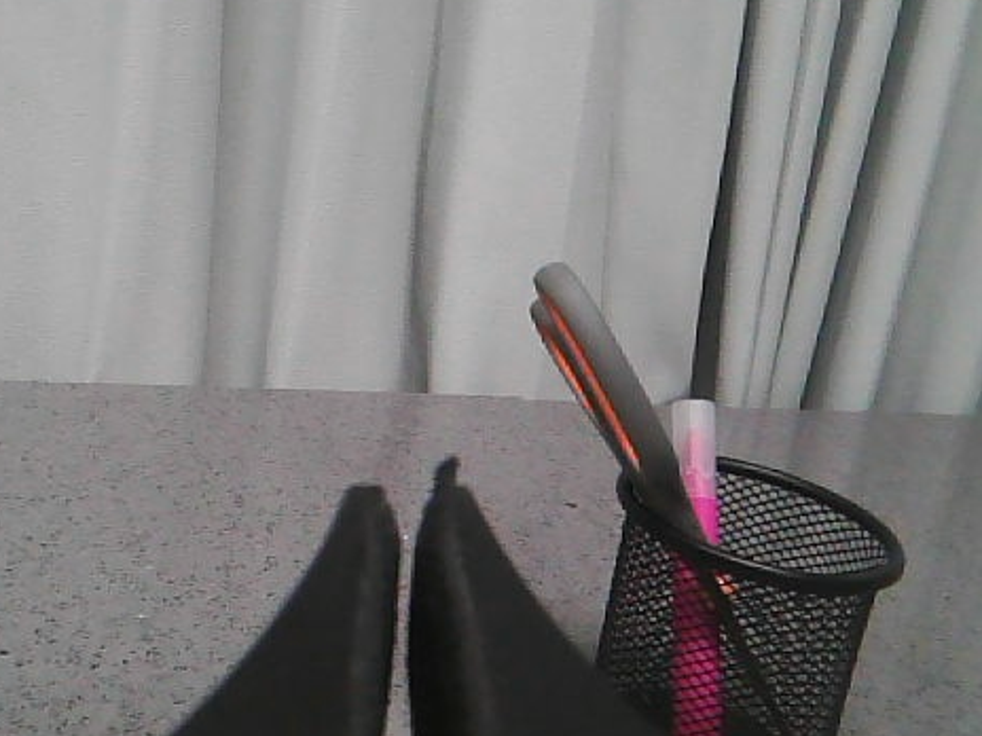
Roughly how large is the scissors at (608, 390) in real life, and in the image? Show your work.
Real span ≈ 9.5 cm
Opposite edges: (537, 271), (699, 541)
Apparent span = sqrt((699 - 537)^2 + (541 - 271)^2) = 315 px
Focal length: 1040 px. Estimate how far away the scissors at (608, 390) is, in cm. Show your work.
Distance = focal length * real span / apparent span = 1040 * 9.5 / 315 = 31.4 cm
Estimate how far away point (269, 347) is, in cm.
66.2
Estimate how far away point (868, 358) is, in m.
0.84
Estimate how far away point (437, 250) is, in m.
0.70
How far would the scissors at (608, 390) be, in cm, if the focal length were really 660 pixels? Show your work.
Distance = focal length * real span / apparent span = 660 * 9.5 / 315 = 19.9 cm
